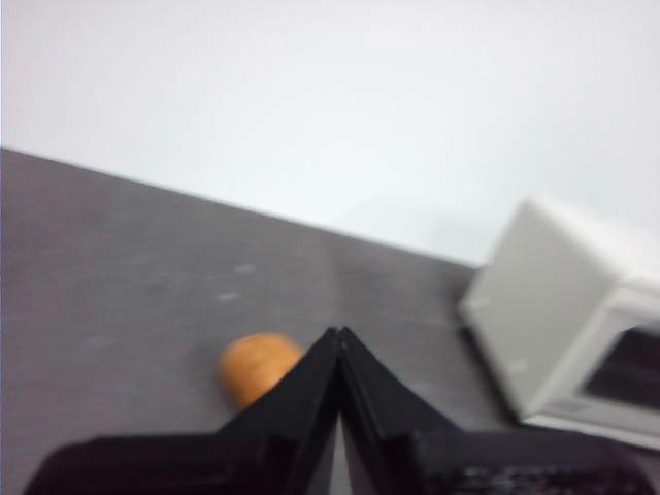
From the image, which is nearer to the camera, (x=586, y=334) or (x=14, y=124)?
(x=586, y=334)

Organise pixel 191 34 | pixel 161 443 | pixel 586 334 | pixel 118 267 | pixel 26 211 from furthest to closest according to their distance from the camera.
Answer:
pixel 191 34
pixel 26 211
pixel 118 267
pixel 586 334
pixel 161 443

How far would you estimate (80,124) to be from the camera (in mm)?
671

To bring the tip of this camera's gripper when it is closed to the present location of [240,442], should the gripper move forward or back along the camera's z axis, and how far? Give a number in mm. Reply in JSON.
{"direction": "back", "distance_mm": 67}

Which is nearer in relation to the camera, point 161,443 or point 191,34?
point 161,443

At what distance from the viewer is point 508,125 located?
767 millimetres

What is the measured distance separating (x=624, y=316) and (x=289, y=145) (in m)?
0.505

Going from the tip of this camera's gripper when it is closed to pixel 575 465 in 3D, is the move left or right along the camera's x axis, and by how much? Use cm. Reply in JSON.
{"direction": "right", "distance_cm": 2.5}

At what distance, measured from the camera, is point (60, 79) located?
2.104 feet

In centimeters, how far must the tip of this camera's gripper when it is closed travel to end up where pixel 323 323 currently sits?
43.5

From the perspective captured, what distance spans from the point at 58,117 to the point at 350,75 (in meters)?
0.419

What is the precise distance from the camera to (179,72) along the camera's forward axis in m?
0.661

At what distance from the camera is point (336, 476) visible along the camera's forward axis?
0.374 meters

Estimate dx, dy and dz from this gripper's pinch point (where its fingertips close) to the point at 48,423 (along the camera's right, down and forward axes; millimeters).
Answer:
(-204, 94, 207)

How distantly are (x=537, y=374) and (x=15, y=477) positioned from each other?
0.442 metres

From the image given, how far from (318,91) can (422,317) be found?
36.5cm

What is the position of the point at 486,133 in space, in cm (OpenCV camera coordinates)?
(24.2, -18.8, 76.8)

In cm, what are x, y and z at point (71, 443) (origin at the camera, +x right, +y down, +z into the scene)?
(-18.3, 13.5, 32.3)

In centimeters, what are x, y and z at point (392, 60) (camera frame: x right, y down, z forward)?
(8.0, -27.8, 69.6)

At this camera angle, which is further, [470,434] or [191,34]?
[191,34]

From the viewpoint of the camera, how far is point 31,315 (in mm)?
413

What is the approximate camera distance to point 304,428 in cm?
8.0

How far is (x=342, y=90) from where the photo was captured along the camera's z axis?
2.315 feet

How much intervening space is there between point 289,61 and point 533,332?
487mm

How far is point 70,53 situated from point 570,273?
2.210 feet

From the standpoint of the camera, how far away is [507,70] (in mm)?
726

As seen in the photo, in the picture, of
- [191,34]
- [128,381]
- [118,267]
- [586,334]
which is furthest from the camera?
[191,34]
